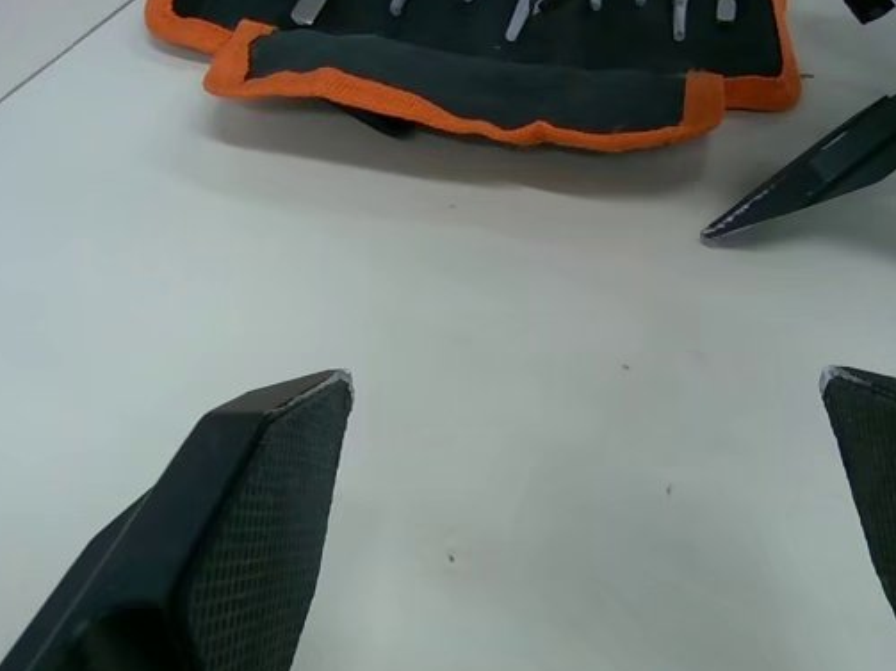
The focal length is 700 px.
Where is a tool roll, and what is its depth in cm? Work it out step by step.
Position in the image: (373, 4)
Edge pixels: (148, 24), (784, 24)
Size in pixels = 784 − 148 = 636 px
Actual size ≈ 21.0 cm
Distance from the camera = focal length × actual size / size in pixels = 700 × 21.0 / 636 = 23.1 cm
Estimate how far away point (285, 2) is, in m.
0.239
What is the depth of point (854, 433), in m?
0.093
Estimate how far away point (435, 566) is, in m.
0.127
